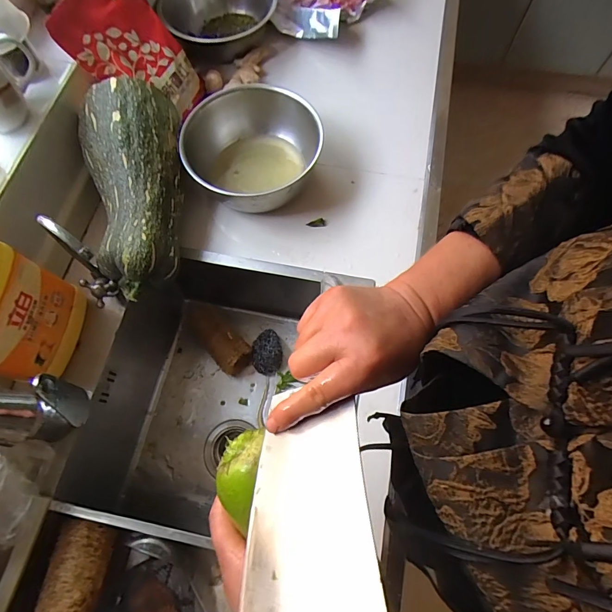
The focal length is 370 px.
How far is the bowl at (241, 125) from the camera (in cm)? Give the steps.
Edge pixels: (178, 146), (323, 146)
Actual span ≈ 24.6 cm
Apparent span = 323 - 178 = 145 px
Distance = focal length × actual span / apparent span = 370 × 24.6 / 145 = 62.8 cm
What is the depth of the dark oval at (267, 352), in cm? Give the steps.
Edge pixels: (267, 328), (267, 376)
Actual span ≈ 9.5 cm
Apparent span = 376 - 328 = 48 px
Distance = focal length × actual span / apparent span = 370 × 9.5 / 48 = 73.2 cm
